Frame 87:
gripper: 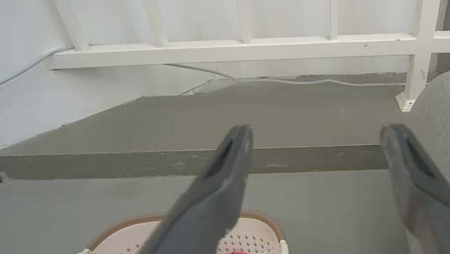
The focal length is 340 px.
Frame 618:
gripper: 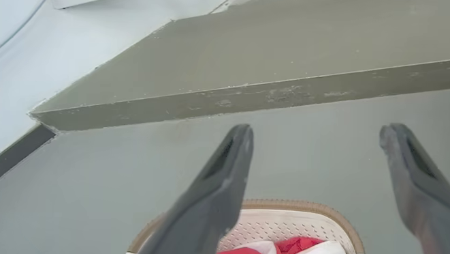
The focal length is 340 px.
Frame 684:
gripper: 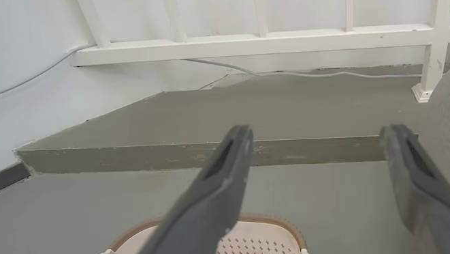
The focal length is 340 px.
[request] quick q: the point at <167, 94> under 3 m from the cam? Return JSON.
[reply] {"estimate": true}
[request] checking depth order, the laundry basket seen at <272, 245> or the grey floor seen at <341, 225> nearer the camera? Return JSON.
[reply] {"estimate": "laundry basket"}
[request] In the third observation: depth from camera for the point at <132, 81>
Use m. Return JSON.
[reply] {"estimate_m": 1.015}
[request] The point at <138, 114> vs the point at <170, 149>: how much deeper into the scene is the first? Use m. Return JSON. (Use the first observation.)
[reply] {"estimate_m": 0.158}
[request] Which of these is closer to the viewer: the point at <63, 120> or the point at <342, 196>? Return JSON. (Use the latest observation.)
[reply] {"estimate": "point at <342, 196>"}
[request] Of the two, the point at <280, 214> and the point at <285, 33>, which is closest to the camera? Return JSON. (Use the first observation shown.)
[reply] {"estimate": "point at <280, 214>"}
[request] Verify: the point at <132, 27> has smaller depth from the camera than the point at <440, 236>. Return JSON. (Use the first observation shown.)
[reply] {"estimate": false}
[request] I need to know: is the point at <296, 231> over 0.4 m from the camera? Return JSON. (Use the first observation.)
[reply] {"estimate": true}
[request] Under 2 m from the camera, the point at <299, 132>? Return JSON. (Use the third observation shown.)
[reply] {"estimate": true}
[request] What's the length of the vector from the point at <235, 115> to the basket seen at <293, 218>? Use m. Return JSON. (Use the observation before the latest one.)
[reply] {"estimate_m": 0.325}
